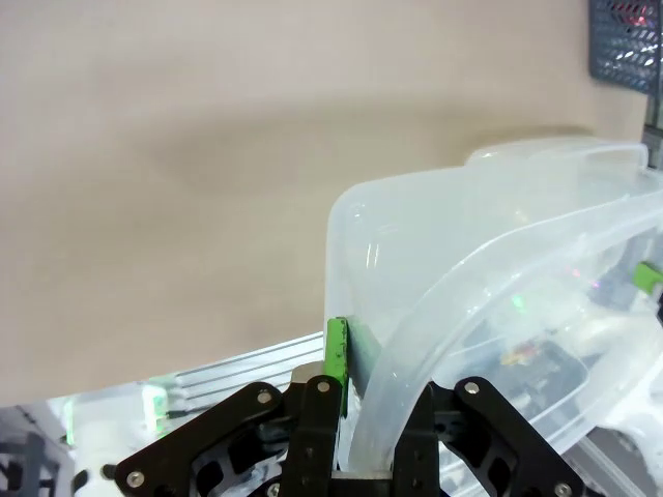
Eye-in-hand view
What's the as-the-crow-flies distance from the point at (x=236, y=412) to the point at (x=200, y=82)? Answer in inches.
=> 9.8 inches.
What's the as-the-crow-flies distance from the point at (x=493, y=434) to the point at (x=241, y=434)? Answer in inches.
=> 2.7 inches.
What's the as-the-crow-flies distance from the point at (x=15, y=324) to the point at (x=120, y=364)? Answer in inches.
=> 4.8 inches.
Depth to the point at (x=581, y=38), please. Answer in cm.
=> 37.9 centimetres.
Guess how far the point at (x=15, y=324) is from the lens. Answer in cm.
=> 26.8 centimetres.
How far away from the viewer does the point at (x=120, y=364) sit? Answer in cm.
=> 33.7 centimetres.
